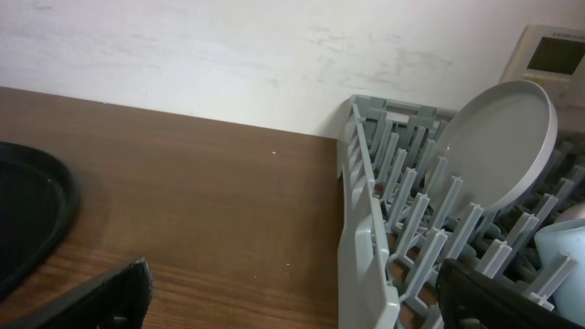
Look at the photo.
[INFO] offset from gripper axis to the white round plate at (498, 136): 25.7 cm to the right / 5.0 cm down
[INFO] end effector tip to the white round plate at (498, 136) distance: 38.1 cm
